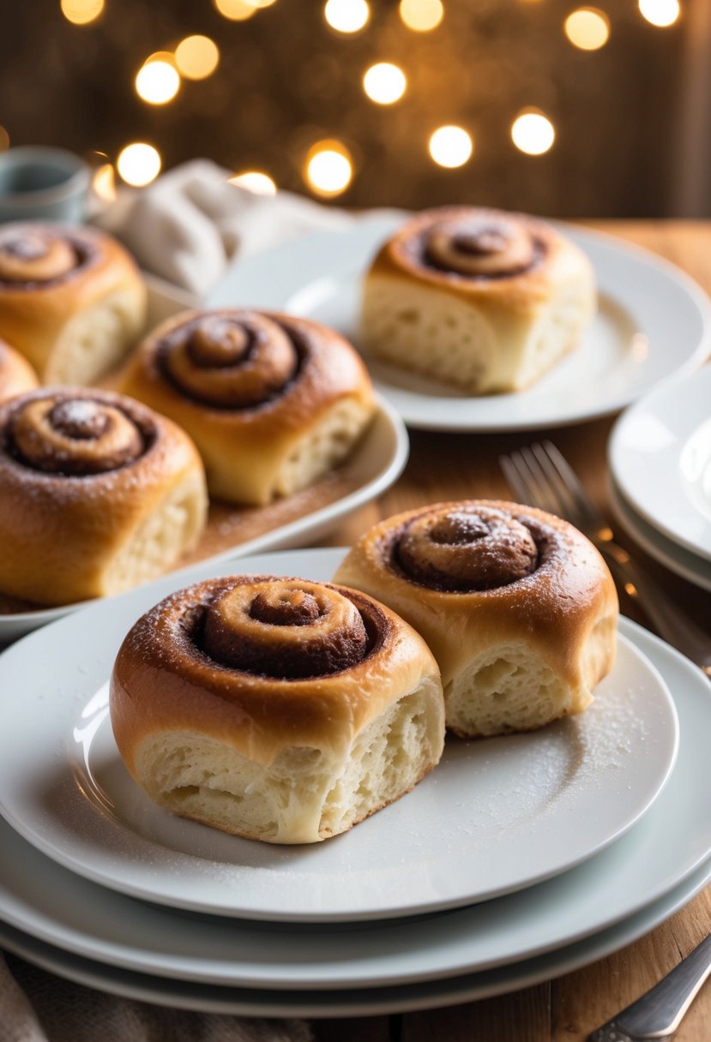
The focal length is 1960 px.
- depth from camera for the white linen napkin at (208, 224)
Answer in a sentence.
- I'd say 103.1 cm.
- Would you say the cinnamon roll at (276, 707) is behind the spot at pixel (321, 474), depth-wise, from the camera's view? (Y/N)
- N
- Camera distance of the spot at pixel (551, 827)? Answer in a sentence.
- I'd estimate 55.5 cm.
- How far is the white linen napkin at (208, 224) to the cinnamon roll at (276, 707)? Tell me briefly.
- ~53.1 cm
- How far off is the spot at pixel (447, 303) from whoever took this picture? Tell me briefly.
- Depth: 86.8 cm.
